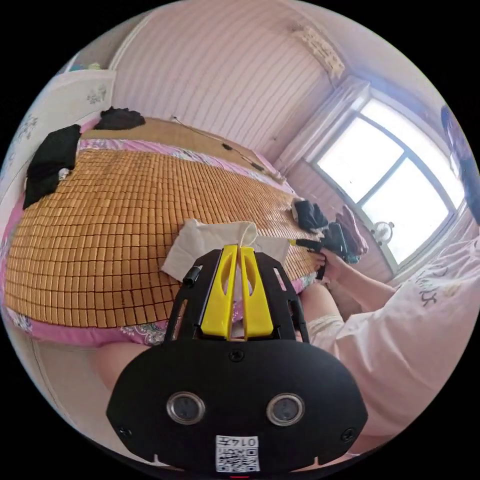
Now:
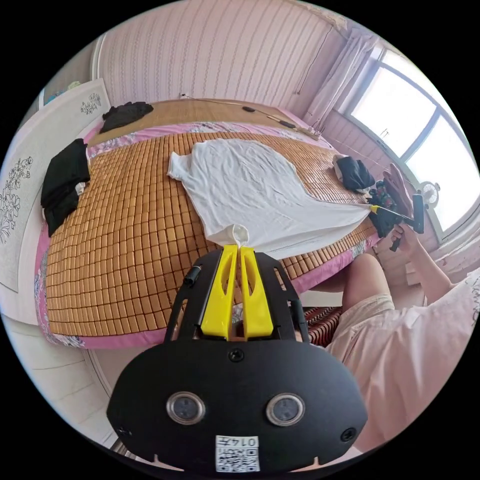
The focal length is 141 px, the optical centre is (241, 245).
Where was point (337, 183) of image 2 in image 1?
[293, 223]
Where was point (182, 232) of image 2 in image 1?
[145, 240]
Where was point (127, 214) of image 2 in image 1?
[99, 212]
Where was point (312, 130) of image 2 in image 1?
[278, 174]
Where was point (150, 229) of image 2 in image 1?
[117, 231]
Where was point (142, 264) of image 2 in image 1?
[103, 261]
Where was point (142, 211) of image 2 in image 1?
[114, 213]
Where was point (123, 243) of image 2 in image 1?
[89, 238]
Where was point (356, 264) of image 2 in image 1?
[306, 292]
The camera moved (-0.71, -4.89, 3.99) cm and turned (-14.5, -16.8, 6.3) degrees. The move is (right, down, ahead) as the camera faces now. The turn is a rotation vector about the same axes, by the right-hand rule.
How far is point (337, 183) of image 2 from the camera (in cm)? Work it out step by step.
Same point in image 1: (293, 223)
Lens distortion: too large to triangulate
Depth by eye ≈ 66.3 cm
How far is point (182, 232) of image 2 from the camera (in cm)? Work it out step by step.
Same point in image 1: (145, 240)
Lens distortion: too large to triangulate
Depth by eye ≈ 34.7 cm
